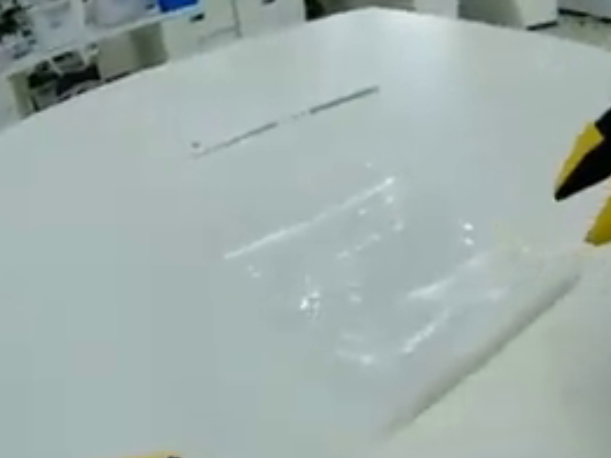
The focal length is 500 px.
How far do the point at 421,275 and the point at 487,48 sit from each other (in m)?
0.67

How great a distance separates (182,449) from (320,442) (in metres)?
0.08

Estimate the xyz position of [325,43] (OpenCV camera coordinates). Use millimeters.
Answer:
(31, -396, 1018)

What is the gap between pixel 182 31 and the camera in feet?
8.01

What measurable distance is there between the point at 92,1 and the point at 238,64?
5.672 feet

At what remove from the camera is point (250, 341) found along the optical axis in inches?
12.42

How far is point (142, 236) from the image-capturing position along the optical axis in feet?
1.50

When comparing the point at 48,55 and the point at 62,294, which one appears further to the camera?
the point at 48,55

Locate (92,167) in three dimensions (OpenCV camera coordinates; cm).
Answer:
(-29.6, -8.1, 63.7)

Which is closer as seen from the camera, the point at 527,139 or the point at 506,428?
the point at 506,428

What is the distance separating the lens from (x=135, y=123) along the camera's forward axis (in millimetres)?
764

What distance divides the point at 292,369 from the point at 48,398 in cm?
17.9

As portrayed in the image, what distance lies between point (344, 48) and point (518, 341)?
0.81m

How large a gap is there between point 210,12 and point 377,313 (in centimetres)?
256.3

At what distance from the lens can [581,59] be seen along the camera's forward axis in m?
0.72

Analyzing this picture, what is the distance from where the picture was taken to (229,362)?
0.994ft

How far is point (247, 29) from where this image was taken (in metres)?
2.65

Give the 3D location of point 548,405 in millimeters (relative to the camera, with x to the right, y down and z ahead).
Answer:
(124, 95, 228)

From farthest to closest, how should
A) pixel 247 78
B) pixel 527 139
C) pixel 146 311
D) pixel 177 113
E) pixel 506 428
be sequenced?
pixel 247 78 > pixel 177 113 > pixel 527 139 > pixel 146 311 > pixel 506 428

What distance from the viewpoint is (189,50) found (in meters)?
2.50

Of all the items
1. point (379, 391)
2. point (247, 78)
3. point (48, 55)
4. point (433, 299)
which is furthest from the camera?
point (48, 55)

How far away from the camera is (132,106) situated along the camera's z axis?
86.0 cm
